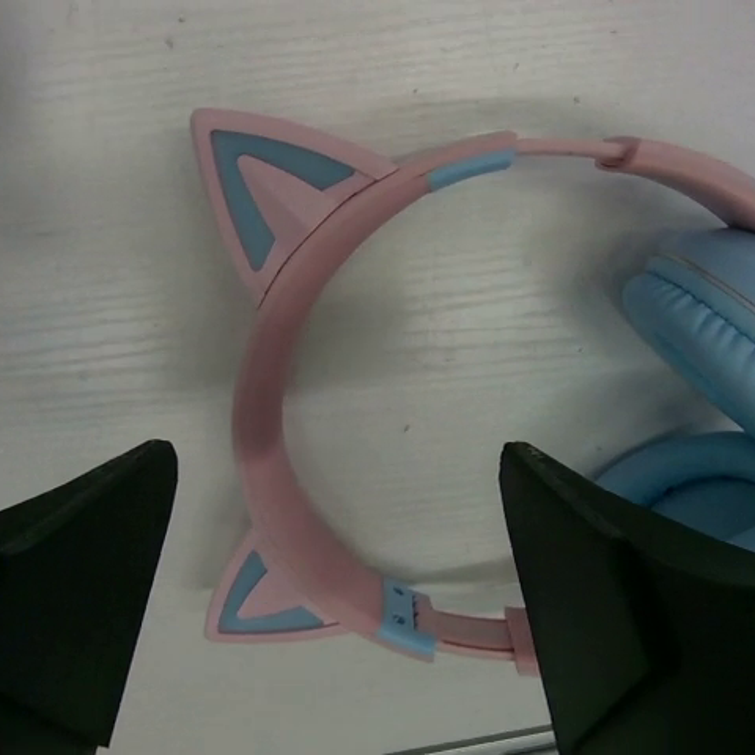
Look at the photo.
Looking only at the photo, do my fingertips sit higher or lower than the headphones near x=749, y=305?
Lower.
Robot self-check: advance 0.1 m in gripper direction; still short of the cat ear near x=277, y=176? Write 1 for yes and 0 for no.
0
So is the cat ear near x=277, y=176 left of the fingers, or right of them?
Left.
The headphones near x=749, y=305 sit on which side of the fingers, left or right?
Right.
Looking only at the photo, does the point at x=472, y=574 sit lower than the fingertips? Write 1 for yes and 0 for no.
1.
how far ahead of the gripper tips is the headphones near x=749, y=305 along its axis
Around 0.029 m.
